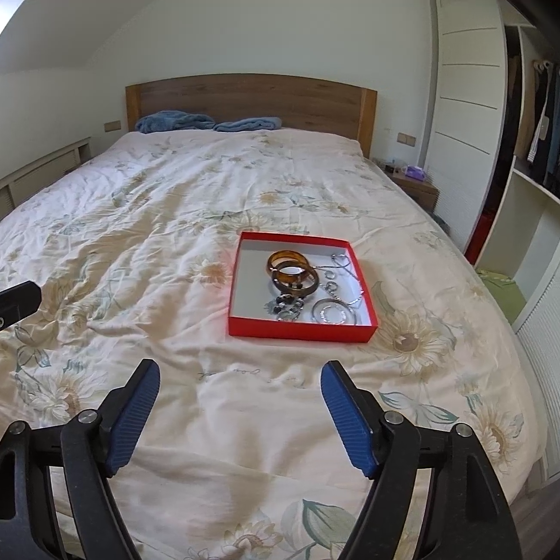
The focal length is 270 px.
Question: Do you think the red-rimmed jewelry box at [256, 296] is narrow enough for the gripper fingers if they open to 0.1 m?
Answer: nope

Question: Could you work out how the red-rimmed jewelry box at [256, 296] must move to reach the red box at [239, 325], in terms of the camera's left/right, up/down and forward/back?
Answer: 0.025 m to the left, 0.037 m down, 0.067 m back

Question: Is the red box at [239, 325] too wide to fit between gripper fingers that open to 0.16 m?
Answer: yep

